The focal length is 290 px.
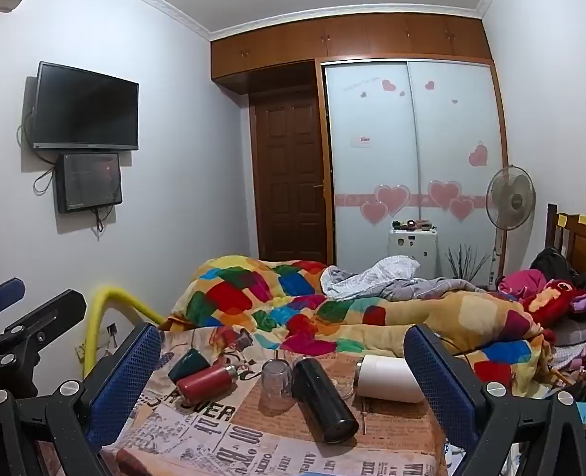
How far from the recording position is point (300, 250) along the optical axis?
3225 millimetres

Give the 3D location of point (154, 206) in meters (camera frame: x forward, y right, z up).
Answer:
(1.825, -0.940, 0.217)

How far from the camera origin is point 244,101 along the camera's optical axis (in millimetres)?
3068

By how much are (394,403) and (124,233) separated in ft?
5.418

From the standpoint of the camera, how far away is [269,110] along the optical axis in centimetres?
303.0

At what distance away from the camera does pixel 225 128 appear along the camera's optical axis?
277.7cm

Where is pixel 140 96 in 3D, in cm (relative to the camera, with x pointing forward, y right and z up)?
(159.8, -101.0, 96.4)

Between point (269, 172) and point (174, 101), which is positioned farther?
point (269, 172)

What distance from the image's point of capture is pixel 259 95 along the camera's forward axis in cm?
302.2

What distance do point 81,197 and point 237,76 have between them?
6.372 ft

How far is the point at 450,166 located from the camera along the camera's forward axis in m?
2.052

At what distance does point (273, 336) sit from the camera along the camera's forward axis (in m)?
0.959

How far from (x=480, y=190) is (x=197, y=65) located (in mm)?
2652

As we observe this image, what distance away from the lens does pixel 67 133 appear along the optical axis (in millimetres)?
1039

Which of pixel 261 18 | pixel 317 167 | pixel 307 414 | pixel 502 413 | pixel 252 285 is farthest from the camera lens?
pixel 317 167

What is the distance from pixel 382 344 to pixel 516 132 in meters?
2.024

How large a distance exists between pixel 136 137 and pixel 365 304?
1568 millimetres

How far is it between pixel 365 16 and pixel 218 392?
277.9 centimetres

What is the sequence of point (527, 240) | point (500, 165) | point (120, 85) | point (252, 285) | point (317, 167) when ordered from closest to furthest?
point (252, 285) < point (120, 85) < point (527, 240) < point (500, 165) < point (317, 167)

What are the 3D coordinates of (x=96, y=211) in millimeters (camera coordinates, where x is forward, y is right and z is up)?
(1324, -1064, 154)

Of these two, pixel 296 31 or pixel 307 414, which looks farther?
pixel 296 31

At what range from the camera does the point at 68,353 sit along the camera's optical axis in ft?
3.549

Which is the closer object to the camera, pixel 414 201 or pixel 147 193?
pixel 147 193
